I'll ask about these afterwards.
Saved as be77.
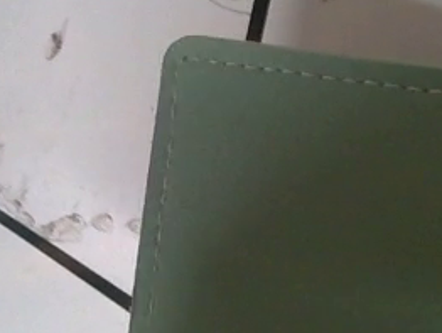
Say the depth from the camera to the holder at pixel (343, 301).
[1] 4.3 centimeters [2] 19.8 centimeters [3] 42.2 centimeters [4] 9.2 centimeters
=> [4]
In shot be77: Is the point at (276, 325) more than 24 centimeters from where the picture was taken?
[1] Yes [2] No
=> [2]
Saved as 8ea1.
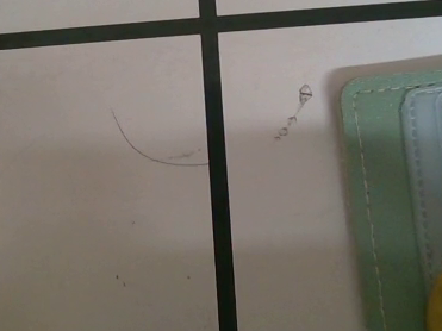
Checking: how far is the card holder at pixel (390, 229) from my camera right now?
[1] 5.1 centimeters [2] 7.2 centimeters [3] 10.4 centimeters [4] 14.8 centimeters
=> [3]
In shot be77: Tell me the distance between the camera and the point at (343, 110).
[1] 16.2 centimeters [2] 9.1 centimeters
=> [2]
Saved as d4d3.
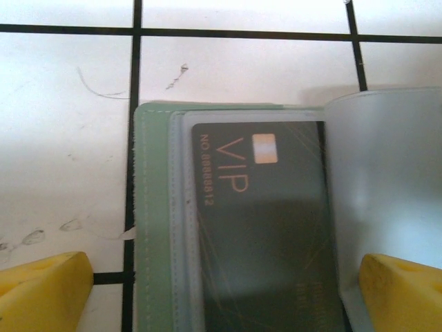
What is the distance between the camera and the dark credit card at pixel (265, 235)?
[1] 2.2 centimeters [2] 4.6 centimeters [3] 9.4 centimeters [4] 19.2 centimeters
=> [3]
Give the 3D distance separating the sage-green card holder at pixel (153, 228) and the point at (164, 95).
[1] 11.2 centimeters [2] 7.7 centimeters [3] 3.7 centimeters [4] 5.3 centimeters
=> [4]
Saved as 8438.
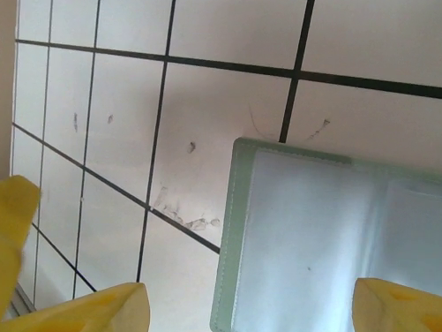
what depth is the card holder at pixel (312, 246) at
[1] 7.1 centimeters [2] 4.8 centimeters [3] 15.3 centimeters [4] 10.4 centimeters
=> [3]
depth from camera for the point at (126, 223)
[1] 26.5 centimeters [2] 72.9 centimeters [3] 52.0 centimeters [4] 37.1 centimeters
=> [1]
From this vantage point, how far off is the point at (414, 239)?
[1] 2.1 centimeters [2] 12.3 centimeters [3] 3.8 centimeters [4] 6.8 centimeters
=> [2]
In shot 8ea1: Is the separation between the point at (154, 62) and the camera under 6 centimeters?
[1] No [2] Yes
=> [1]
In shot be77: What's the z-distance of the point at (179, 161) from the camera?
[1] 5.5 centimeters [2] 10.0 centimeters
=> [2]
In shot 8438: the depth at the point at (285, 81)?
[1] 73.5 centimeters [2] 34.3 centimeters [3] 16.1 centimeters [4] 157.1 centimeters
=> [3]
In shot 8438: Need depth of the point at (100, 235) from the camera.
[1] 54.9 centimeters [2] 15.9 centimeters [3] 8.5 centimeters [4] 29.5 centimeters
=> [4]
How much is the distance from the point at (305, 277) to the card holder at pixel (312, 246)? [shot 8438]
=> 1.5 centimeters.
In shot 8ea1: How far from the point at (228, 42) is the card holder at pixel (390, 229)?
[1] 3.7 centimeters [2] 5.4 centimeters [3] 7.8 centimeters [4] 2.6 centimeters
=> [2]
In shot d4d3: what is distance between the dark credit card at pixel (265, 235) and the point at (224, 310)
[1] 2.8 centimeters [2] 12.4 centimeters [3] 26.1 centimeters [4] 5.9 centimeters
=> [1]
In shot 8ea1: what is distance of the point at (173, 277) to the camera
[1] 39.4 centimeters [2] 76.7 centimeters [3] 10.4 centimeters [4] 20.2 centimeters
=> [3]
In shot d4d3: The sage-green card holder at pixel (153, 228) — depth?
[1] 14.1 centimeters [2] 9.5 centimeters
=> [2]
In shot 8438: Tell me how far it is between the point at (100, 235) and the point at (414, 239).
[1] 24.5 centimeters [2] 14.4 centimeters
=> [1]
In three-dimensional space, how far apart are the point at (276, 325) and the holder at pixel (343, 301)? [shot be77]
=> 1.1 centimeters.
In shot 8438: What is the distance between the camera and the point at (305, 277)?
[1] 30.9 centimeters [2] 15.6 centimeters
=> [2]
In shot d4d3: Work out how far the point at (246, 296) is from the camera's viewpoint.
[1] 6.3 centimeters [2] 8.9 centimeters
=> [2]
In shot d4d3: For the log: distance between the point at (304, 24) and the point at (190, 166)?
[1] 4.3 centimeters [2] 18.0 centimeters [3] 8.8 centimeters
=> [3]
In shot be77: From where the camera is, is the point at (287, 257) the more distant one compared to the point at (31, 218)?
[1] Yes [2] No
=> [2]
